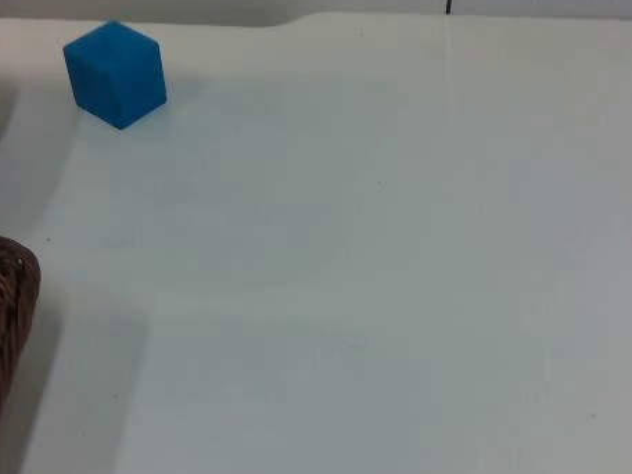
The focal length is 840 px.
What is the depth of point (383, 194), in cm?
58.2
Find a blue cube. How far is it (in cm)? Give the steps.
Pixel: (115, 72)
Endpoints: (74, 98), (159, 51)
Size in pixels = √((159 - 74)² + (98 - 51)²) = 97 px
Real size ≈ 7.4 cm
Distance from the camera = focal length · real size / size in pixels = 840 · 7.4 / 97 = 64.1 cm
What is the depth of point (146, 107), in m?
0.635
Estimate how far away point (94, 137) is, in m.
0.622
